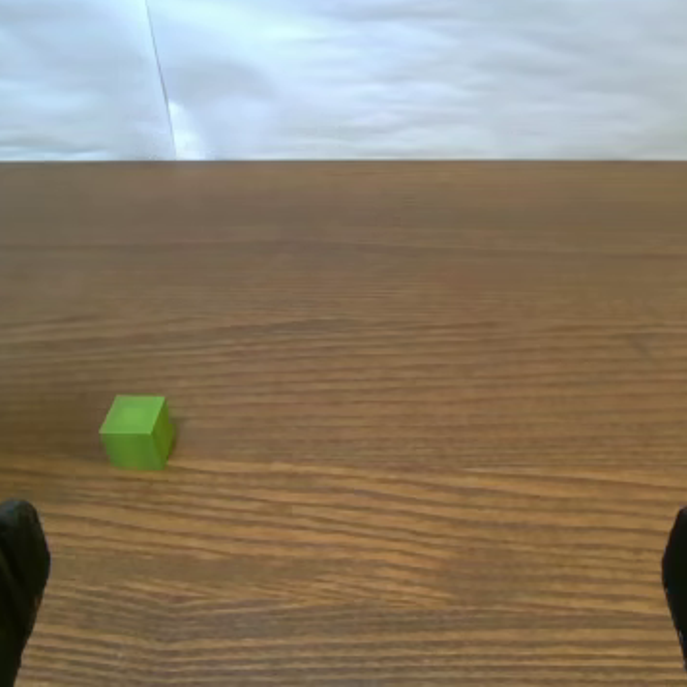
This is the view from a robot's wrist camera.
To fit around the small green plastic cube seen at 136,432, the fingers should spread 3.5 centimeters.
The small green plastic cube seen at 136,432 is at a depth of 31.4 centimeters.
